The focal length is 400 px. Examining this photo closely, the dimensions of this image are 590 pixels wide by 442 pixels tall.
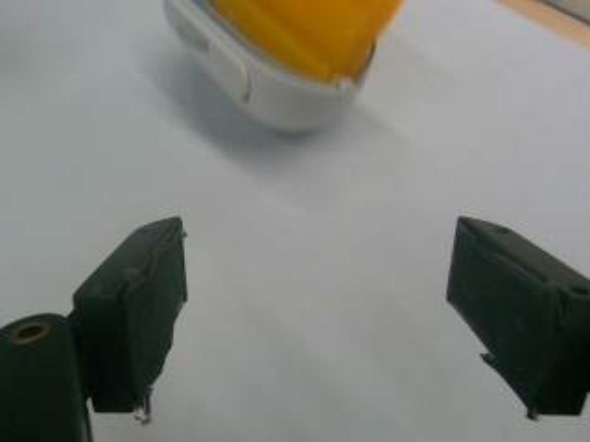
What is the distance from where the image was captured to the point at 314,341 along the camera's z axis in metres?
0.19

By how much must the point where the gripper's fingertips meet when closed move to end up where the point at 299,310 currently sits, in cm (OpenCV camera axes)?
(-0.3, 3.7, 8.4)

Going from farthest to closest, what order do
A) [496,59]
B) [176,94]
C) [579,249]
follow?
1. [496,59]
2. [176,94]
3. [579,249]

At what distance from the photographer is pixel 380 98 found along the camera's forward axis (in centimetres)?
26.6

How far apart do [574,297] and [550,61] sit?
295mm

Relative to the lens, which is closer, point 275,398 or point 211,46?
point 275,398

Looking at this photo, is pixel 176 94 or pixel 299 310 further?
pixel 176 94

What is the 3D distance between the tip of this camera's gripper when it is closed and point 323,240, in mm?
103

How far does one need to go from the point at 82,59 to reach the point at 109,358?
26.8 centimetres

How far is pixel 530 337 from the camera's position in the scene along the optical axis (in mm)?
74

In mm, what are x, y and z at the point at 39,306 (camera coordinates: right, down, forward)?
(-125, 42, 192)

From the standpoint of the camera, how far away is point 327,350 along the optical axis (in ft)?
0.62

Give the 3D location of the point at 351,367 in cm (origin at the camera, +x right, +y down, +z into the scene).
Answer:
(2.6, 6.8, 18.6)

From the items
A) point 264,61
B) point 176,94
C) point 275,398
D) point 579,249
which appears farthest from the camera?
point 176,94

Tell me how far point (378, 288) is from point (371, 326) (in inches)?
0.80

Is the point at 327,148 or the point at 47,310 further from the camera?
the point at 327,148

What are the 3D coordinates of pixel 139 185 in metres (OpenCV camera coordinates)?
(-0.089, -0.020, 0.225)

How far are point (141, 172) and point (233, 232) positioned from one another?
6.8 cm

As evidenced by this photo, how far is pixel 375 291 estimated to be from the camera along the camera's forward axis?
204 mm

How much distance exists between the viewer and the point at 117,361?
68 millimetres

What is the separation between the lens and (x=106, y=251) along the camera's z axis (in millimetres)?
206

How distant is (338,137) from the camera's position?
24.9 centimetres

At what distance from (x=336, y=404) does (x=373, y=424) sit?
0.02m

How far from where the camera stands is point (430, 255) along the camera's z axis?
0.21 meters

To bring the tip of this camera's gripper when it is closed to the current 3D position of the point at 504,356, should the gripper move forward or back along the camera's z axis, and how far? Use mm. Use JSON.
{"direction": "back", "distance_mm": 31}

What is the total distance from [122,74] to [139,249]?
0.23 m

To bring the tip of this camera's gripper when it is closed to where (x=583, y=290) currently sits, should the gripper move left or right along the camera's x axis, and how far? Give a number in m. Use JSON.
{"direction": "right", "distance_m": 0.043}
